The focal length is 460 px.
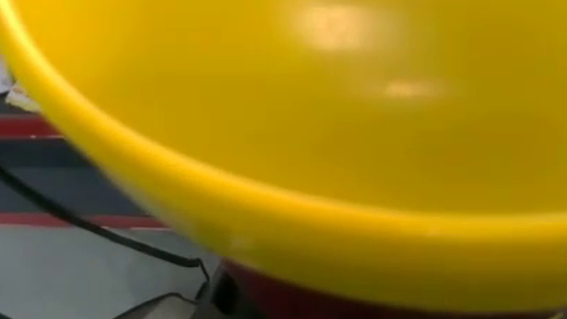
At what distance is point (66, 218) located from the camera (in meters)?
1.185

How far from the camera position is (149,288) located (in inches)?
46.53

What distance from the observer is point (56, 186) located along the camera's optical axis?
1.214 metres

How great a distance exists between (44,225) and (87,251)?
5.70 inches

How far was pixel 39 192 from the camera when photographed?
3.994 feet

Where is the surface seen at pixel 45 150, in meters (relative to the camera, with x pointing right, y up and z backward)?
(-0.607, 0.019, -1.251)

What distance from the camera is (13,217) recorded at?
47.83 inches

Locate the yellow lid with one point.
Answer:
[375, 111]

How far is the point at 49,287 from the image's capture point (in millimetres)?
1237

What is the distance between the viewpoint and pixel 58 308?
3.987ft

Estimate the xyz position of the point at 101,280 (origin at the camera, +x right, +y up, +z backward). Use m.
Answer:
(-0.466, -0.315, -1.215)

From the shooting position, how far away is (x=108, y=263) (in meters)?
1.222
